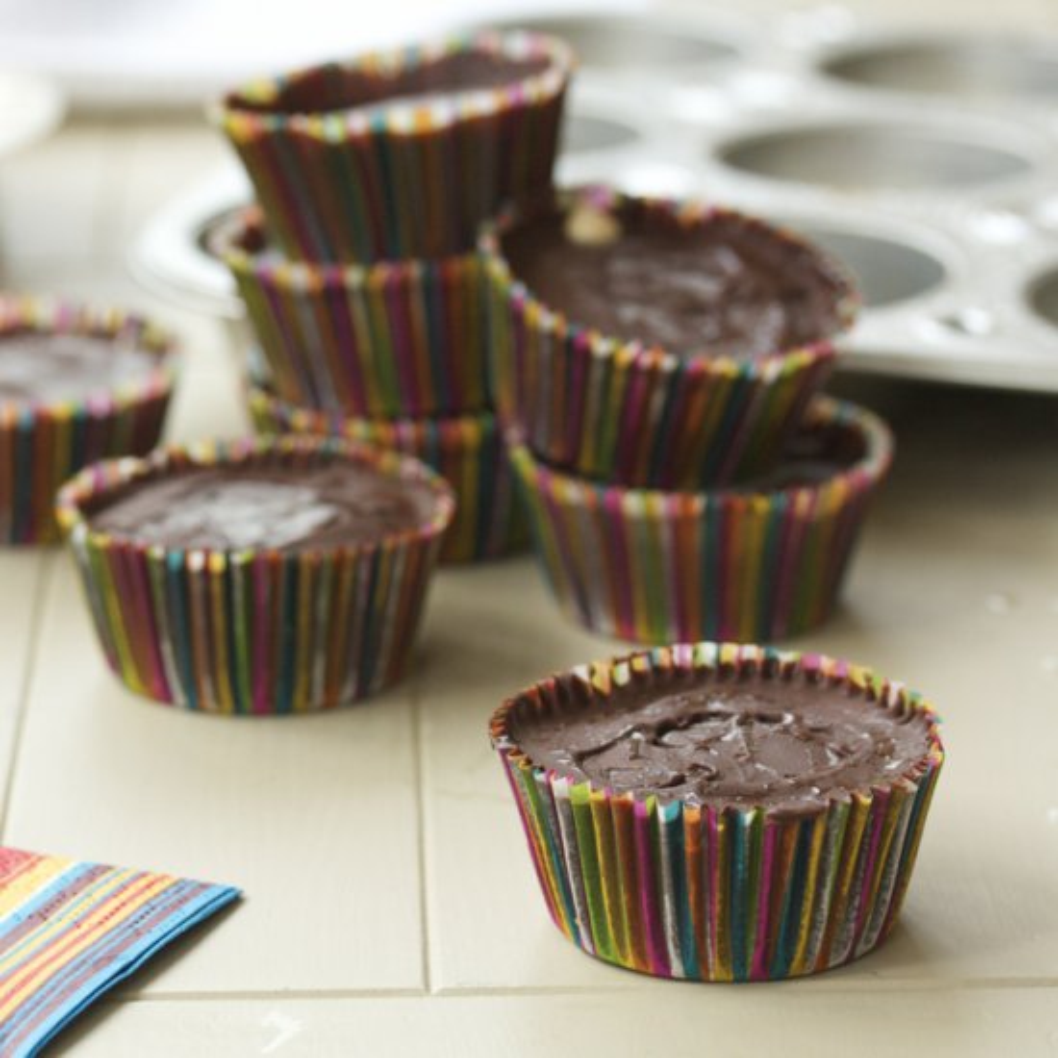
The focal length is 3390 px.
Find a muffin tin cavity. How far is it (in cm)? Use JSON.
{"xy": [872, 156], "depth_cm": 78.7}
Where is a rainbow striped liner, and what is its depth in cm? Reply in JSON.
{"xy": [714, 851], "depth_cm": 49.4}
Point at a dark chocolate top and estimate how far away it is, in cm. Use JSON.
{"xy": [730, 741], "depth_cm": 51.5}
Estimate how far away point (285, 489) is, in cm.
60.7
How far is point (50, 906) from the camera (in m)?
0.528
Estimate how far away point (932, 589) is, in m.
0.640
